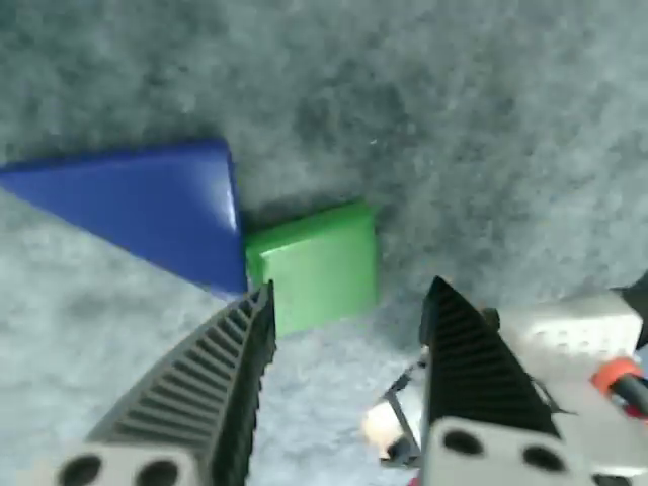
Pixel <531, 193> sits 14.3 centimeters from the camera.
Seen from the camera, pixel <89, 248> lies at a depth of 11.4 centimeters.
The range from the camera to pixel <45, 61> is 8.8 centimeters.
